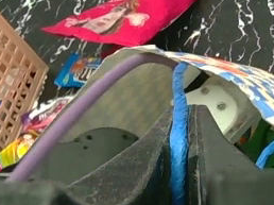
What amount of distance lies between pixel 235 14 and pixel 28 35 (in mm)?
417

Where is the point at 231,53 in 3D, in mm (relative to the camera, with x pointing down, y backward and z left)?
(-76, -635, -148)

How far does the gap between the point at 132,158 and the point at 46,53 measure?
734mm

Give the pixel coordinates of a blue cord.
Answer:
(178, 85)

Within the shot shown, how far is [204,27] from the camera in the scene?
68.8cm

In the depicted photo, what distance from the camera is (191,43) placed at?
0.679m

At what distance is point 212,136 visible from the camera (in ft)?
0.361

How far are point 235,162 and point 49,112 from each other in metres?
0.583

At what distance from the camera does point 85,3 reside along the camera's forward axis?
2.789ft

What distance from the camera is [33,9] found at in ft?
2.968

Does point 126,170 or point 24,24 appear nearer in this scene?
point 126,170

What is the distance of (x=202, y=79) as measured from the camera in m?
0.302

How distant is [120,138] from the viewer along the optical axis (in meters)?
0.262

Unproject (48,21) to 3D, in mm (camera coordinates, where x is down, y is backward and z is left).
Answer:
(-162, -861, 174)

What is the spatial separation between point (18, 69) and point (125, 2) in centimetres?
20.7

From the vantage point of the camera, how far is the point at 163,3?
0.646 metres
